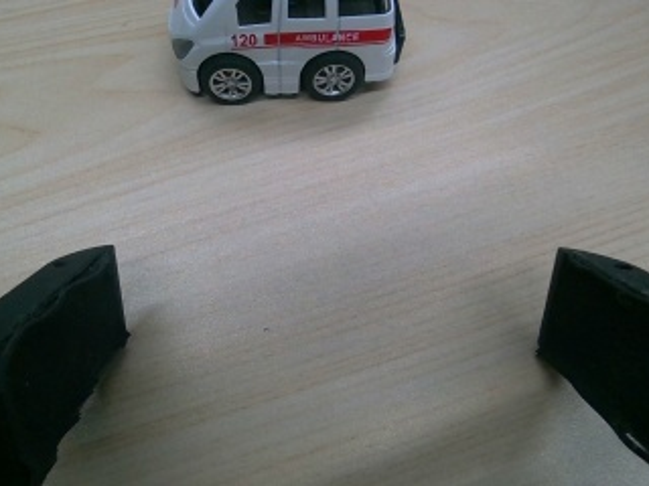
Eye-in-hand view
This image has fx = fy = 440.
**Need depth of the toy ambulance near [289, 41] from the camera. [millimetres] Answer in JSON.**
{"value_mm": 110}

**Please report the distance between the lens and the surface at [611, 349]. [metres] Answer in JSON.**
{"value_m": 0.074}

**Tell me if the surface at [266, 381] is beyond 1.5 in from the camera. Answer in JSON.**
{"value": true}

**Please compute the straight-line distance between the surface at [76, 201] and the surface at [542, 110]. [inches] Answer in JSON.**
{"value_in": 5.2}

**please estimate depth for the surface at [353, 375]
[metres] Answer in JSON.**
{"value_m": 0.094}

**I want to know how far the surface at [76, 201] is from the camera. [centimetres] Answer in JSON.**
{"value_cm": 10.8}

